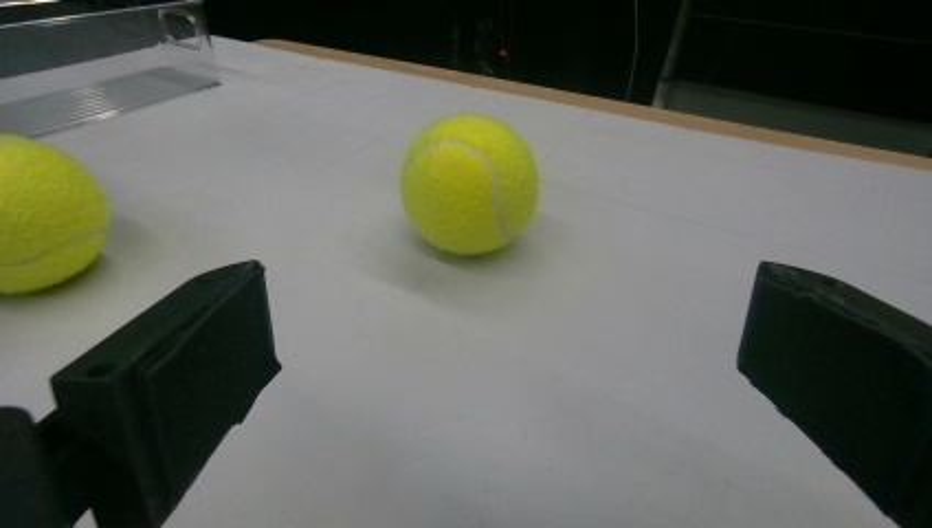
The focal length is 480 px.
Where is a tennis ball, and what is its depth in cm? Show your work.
Location: (471, 179)
Edges: (469, 115), (469, 254)
Apparent size = 254 - 115 = 139 px
Real size ≈ 6.2 cm
Depth = focal length * real size / apparent size = 480 * 6.2 / 139 = 21.4 cm
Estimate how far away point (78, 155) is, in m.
0.323
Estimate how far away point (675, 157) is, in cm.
34.2
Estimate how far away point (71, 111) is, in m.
0.360
